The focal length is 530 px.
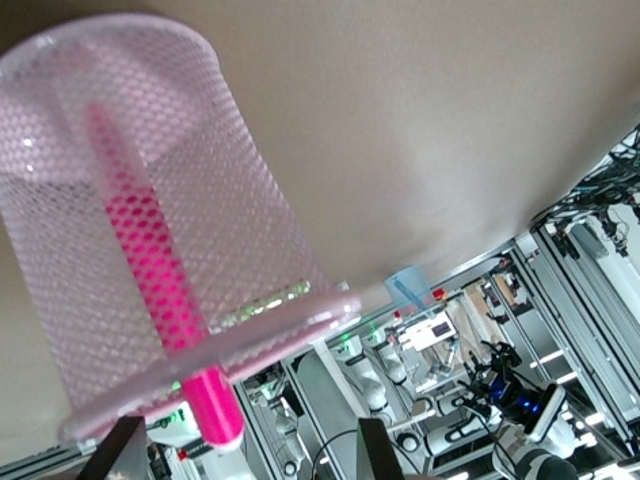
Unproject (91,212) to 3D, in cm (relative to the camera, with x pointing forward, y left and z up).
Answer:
(12.5, 5.6, 0.7)

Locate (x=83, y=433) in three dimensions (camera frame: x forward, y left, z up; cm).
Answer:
(11.5, 5.4, -4.4)

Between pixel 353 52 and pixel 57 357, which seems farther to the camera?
pixel 353 52

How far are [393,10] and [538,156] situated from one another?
0.510m

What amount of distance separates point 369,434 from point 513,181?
659mm

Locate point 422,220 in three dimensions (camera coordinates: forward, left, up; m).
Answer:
(0.677, -0.129, 0.025)

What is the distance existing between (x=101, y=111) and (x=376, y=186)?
306 mm

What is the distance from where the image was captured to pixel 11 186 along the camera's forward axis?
0.427 ft

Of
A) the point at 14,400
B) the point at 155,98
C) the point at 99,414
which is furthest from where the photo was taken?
the point at 14,400

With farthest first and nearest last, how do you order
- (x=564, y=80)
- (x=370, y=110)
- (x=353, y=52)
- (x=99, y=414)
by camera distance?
(x=564, y=80), (x=370, y=110), (x=353, y=52), (x=99, y=414)

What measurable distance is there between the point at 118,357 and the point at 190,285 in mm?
23

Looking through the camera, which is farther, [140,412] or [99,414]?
[140,412]

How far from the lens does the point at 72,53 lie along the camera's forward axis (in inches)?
5.13

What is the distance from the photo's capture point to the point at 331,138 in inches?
11.28

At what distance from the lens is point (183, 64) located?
145 millimetres

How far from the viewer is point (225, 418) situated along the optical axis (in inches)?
6.87

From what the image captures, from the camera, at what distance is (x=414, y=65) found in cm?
25.6

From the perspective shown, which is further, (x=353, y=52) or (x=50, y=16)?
(x=353, y=52)

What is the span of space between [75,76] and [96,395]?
3.11 inches

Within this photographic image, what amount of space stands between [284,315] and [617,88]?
20.59 inches

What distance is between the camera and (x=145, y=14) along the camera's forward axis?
0.466ft

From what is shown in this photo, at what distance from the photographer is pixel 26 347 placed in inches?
14.18

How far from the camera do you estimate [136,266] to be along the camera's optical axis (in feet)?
0.396
